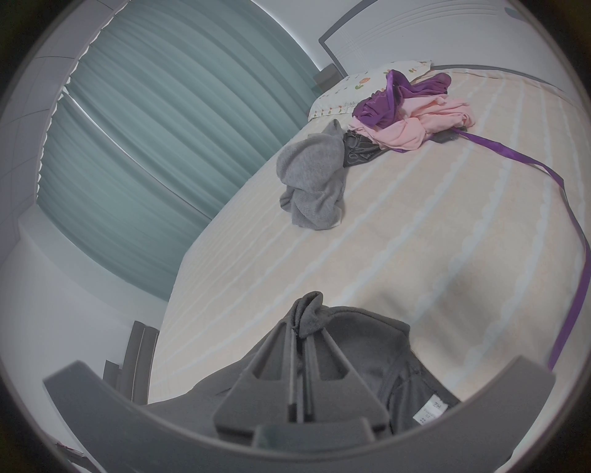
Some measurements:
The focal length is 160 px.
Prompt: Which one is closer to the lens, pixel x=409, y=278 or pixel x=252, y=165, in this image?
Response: pixel x=409, y=278

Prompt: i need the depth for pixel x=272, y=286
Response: 298 mm

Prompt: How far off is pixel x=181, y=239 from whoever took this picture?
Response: 1531 mm

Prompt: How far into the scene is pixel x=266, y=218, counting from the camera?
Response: 497 mm

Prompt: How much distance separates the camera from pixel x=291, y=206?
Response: 349 mm

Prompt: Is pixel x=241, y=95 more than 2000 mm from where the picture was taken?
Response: no

